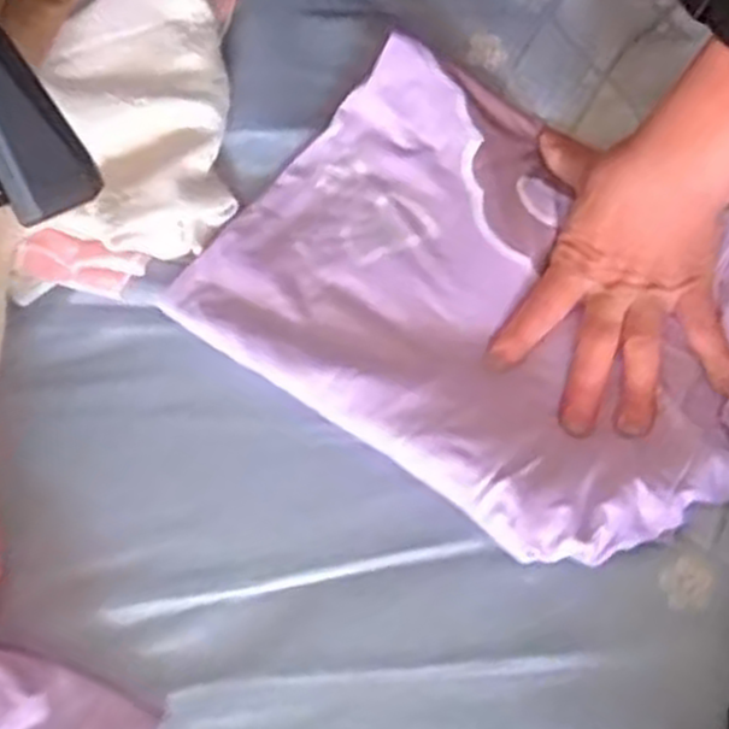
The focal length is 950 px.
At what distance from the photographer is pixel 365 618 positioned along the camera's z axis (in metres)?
0.459

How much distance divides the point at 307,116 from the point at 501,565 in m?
0.276

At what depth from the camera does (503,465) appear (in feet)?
1.469

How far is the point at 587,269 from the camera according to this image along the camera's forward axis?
1.648ft

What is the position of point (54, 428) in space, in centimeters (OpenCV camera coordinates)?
(-15.7, 3.2, 49.1)

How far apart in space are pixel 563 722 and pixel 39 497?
0.271 metres

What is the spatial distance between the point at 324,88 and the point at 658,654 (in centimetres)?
35.8

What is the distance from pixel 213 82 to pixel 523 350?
231 millimetres

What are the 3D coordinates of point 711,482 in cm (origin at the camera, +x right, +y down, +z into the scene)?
(16.5, 5.6, 45.1)

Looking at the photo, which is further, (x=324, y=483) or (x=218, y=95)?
(x=218, y=95)

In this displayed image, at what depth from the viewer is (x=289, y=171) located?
0.536m

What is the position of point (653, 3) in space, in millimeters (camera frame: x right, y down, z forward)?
(179, -223, 577)

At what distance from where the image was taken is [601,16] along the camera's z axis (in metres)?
0.576

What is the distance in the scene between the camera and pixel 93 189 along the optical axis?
0.367 m

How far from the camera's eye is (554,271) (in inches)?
20.00

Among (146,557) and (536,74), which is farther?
(536,74)

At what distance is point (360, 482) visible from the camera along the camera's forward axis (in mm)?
486

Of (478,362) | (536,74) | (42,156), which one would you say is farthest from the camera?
(536,74)

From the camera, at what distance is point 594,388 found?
487mm

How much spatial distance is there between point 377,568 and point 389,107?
0.825 ft

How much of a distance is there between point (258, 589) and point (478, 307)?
0.602ft

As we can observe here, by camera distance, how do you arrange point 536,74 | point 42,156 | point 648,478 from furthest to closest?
point 536,74 > point 648,478 > point 42,156
